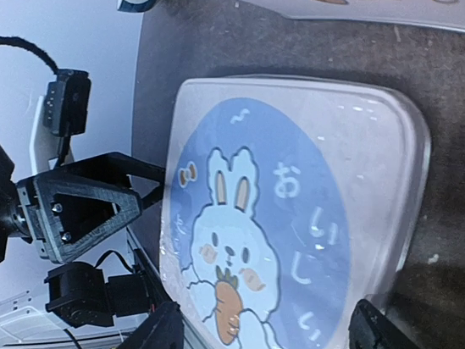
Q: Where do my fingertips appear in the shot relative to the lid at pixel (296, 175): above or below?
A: below
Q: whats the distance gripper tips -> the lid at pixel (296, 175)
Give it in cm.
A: 5.9
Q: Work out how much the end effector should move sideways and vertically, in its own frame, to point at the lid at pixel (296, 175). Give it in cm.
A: right: 1.3, up: 3.3
